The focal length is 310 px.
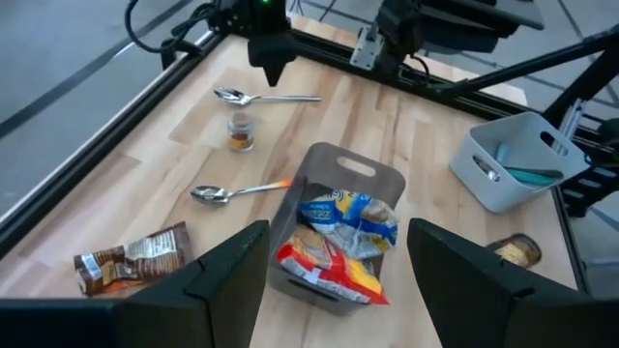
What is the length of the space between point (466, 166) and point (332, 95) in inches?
11.38

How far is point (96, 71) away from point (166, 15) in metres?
0.773

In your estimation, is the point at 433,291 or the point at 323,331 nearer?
the point at 433,291

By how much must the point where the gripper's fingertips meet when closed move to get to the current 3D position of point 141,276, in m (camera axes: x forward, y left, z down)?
(0.237, 0.201, 0.093)

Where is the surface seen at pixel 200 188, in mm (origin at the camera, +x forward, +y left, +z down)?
(428, 153, 15)

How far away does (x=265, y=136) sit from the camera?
0.536m

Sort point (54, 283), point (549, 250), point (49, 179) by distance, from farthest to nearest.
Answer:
point (549, 250) → point (49, 179) → point (54, 283)

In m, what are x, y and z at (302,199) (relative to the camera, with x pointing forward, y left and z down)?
(0.467, 0.015, 0.034)

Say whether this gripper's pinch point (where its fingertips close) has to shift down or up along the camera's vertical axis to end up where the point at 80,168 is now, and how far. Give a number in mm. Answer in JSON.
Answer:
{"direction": "up", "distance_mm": 30}

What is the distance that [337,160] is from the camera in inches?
17.75

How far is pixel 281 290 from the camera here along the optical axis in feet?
1.236

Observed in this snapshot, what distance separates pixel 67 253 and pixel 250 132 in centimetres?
27.7

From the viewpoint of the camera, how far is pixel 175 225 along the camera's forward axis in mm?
402

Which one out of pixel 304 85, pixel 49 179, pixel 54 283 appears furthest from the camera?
pixel 304 85

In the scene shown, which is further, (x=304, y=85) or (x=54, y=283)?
(x=304, y=85)

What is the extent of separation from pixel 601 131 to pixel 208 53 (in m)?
0.884

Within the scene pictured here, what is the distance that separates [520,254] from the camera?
0.426m

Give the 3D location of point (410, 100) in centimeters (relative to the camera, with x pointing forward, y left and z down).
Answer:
(68.1, -21.4, -16.8)

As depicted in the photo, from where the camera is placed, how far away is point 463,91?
26.22 inches

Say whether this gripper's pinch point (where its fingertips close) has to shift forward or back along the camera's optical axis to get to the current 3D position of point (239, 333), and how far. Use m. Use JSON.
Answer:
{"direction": "back", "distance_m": 0.034}

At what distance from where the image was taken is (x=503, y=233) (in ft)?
1.651

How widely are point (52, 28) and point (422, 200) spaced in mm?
2498

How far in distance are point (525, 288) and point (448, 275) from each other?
2.2 centimetres

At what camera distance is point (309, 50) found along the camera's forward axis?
0.699 metres

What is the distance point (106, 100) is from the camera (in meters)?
1.673

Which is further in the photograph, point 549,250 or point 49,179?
point 549,250

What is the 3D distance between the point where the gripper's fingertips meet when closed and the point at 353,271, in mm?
209
